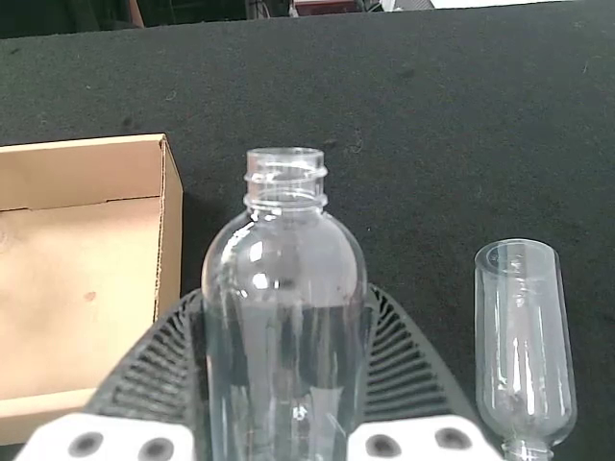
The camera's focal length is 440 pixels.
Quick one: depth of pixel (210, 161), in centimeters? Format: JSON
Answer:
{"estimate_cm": 30.3}
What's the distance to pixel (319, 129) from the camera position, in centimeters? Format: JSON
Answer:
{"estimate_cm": 31.5}
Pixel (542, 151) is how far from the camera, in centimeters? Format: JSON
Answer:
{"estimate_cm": 29.5}
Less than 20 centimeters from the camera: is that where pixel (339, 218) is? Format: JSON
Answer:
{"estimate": false}
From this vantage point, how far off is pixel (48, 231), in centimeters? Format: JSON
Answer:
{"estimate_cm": 27.3}
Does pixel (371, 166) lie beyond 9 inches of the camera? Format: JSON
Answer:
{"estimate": true}
